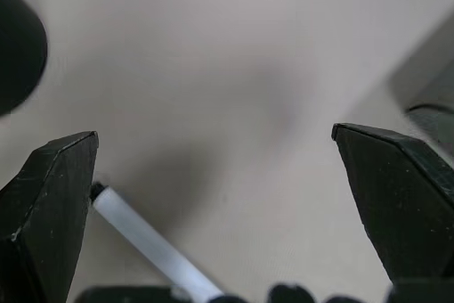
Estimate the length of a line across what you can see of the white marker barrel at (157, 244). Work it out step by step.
True size ≈ 1.0 cm
Opposite edges: (146, 257), (164, 238)
Size in the image = √((164 − 146)² + (257 − 238)²) = 26 px
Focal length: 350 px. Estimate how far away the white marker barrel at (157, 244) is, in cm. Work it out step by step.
Depth = focal length × true size / size in the image = 350 × 1.0 / 26 = 13.5 cm
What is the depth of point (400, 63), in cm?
14.4
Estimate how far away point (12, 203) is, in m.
0.062
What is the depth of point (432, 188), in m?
0.064
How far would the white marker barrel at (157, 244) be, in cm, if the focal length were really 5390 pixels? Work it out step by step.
Depth = focal length × true size / size in the image = 5390 × 1.0 / 26 = 207.3 cm
